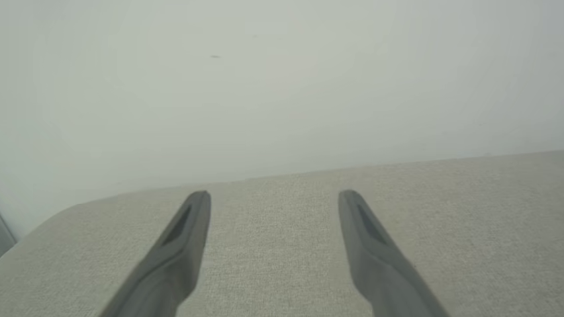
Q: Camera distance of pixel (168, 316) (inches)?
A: 2.9 in
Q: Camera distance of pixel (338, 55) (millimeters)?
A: 579 mm
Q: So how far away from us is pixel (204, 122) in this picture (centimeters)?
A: 64.7 cm
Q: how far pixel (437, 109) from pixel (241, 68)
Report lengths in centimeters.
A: 37.5 cm
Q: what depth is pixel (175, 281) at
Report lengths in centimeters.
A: 7.9 cm
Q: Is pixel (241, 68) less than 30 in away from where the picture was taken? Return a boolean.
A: True
